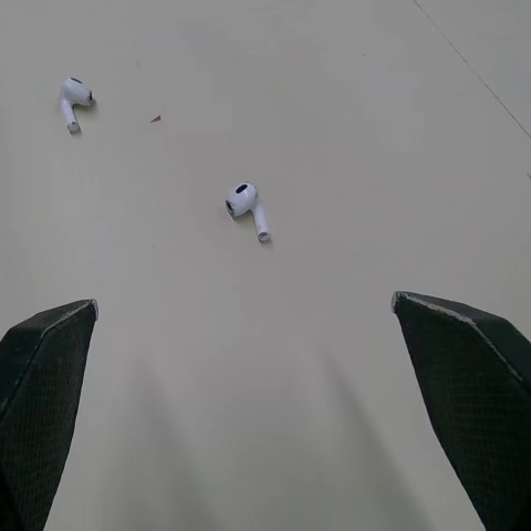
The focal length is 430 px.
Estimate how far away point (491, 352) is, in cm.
6.8
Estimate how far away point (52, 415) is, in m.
0.074
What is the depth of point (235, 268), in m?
0.198
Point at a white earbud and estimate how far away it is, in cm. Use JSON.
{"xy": [74, 93], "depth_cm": 22.4}
